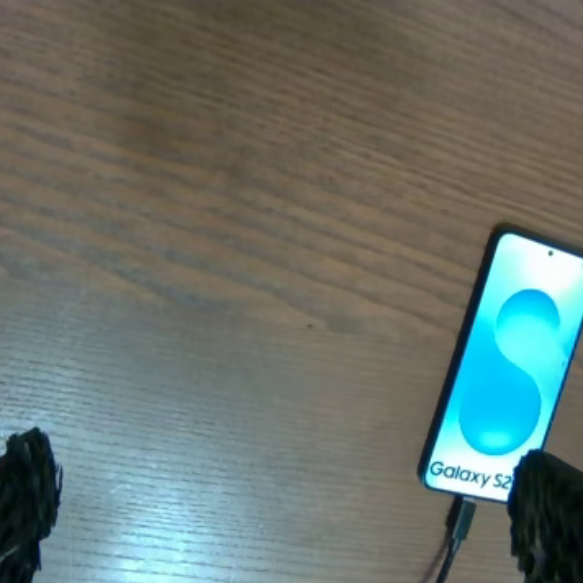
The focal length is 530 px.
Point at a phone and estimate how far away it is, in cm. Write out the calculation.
Location: (539, 272)
Edges: (467, 495), (550, 239)
Size in pixels = √((550 - 467)² + (495 - 239)²) = 269 px
Real size ≈ 15.9 cm
Distance = focal length × real size / size in pixels = 530 × 15.9 / 269 = 31.3 cm
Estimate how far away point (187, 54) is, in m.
0.256
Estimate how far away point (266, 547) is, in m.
0.297
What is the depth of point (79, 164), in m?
0.249
